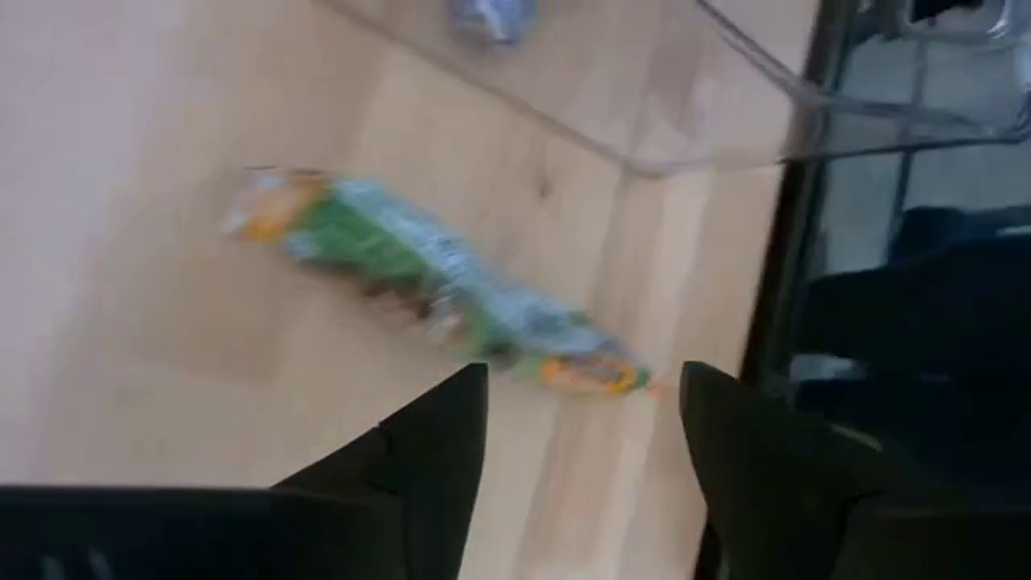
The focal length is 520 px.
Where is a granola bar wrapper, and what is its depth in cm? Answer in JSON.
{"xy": [345, 226], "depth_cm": 12.6}
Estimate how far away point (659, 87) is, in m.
0.214
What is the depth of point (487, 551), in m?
0.178
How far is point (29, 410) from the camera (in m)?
0.119
